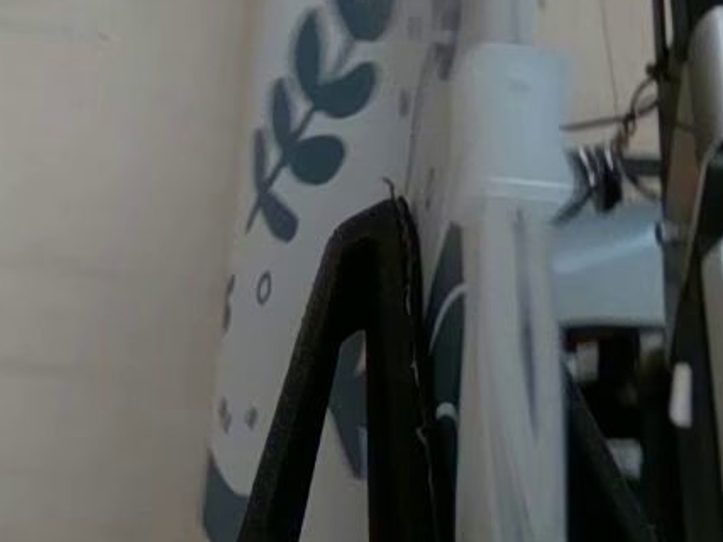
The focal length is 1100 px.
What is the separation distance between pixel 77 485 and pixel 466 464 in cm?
12.1

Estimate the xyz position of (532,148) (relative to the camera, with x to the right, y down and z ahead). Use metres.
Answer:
(0.013, -0.009, 0.084)

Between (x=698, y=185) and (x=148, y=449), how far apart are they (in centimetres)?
27.0

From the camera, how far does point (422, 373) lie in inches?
3.77

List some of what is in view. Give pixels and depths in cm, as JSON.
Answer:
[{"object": "bag", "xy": [334, 39], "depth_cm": 14.7}, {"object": "white slider", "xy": [512, 119], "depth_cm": 8.4}]

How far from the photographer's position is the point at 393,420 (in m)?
0.093

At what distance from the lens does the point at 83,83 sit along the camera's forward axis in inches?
8.20

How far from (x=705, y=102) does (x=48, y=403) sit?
11.29 inches

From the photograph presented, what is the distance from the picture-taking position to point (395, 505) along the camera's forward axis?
8.7 cm

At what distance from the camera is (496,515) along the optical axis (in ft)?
0.251

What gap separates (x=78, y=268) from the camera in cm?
19.7

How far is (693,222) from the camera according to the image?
40.4 cm

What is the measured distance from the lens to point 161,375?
0.193 metres

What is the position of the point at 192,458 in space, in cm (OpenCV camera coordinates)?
(-2.9, 3.2, 19.0)

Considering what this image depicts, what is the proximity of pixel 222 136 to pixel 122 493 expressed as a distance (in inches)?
2.69
